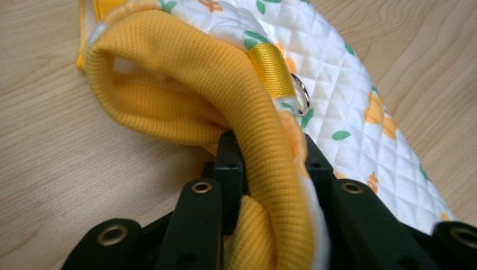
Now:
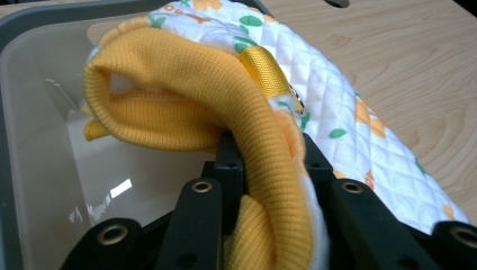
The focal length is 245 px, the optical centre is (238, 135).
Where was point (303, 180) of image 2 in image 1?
moved
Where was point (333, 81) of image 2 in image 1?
moved
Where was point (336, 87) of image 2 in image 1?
moved
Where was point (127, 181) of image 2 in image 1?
out of view
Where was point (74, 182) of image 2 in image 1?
out of view
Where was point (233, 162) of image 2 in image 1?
on the gripper
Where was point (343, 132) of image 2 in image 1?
moved
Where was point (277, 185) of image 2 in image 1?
moved
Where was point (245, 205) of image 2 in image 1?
moved
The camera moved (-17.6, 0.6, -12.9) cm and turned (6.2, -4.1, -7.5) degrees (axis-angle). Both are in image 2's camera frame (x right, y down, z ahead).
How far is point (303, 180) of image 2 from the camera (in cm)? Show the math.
Match in image 1: it moved, so can't triangulate
Depth ≈ 7.6 cm
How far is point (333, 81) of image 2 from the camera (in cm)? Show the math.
Match in image 1: it moved, so can't triangulate
Depth ≈ 13.1 cm
